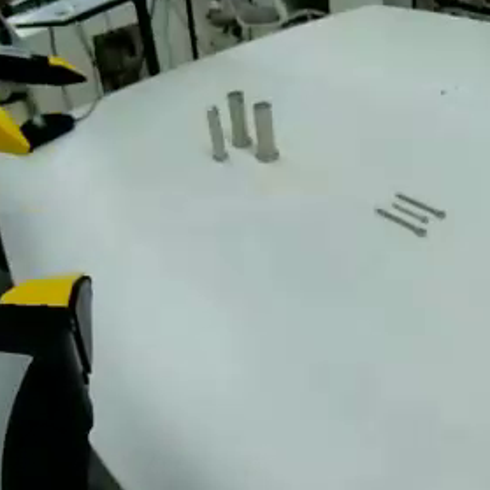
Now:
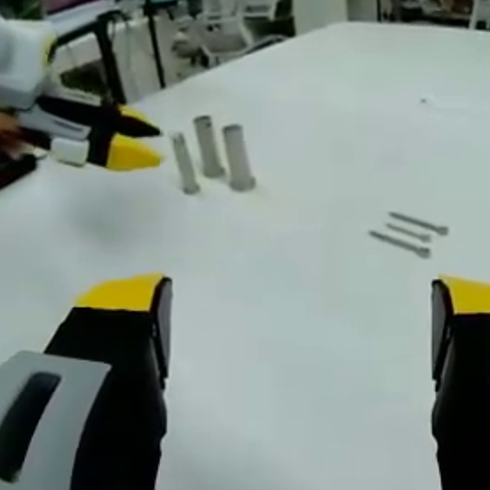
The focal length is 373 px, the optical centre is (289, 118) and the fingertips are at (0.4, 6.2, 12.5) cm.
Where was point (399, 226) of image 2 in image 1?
[403, 207]
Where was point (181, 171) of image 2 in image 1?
[212, 139]
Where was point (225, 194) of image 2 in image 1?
[251, 163]
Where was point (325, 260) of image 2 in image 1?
[334, 231]
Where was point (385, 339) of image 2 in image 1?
[379, 307]
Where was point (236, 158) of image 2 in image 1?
[263, 132]
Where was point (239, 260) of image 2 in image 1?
[258, 225]
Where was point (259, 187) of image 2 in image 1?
[282, 159]
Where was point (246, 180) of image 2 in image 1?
[271, 152]
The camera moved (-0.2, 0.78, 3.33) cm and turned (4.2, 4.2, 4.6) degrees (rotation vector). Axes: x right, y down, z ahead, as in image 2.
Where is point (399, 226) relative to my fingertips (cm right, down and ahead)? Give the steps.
Match in image 1: (403, 207)
Lens distortion: too large to triangulate
Depth by eye: about 28.6 cm
Right of the camera: about 8.9 cm
Down from the camera: about 8.8 cm
Offset = (right, down, depth) - fingertips = (8.9, 8.8, 28.6) - (0.4, 6.2, 12.5) = (8.5, 2.6, 16.1) cm
Between the fingers? no
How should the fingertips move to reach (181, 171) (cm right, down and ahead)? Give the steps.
Match in image 1: (212, 139)
Lens distortion: small
Without the rotation = (212, 139) rotated by (-4.2, -4.2, -4.6) degrees = (185, 175)
Parallax in x = 185 - 181 = 4 px, too small to triangulate
Depth by eye: about 36.5 cm
Right of the camera: about -10.9 cm
Down from the camera: about 5.3 cm
Offset = (right, down, depth) - fingertips = (-10.9, 5.3, 36.5) - (0.4, 6.2, 12.5) = (-11.3, -0.9, 24.0) cm
Between the fingers? no
